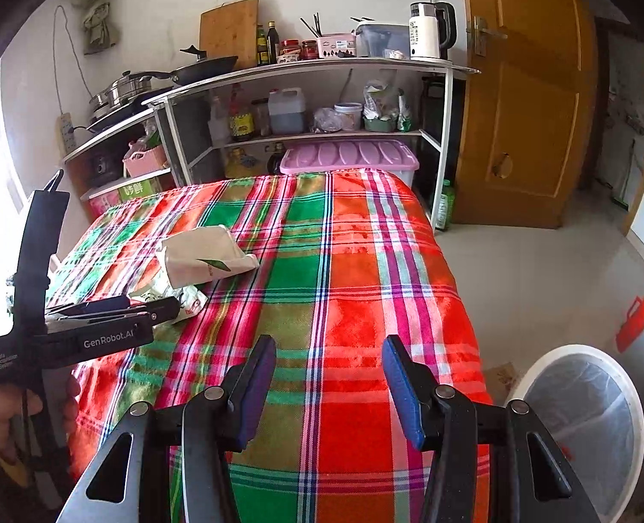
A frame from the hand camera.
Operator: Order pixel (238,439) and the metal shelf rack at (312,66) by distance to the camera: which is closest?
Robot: Pixel (238,439) is closer.
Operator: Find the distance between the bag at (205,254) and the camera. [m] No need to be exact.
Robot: Somewhere near 0.22 metres.
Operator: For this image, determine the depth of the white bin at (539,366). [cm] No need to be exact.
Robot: Roughly 17 centimetres.
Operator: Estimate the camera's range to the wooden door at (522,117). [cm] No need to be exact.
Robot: It's roughly 74 centimetres from the lens.
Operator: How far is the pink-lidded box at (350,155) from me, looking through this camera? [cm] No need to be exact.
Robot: 98 centimetres, roughly.
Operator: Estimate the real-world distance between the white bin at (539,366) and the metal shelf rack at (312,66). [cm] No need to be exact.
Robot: About 94 centimetres.
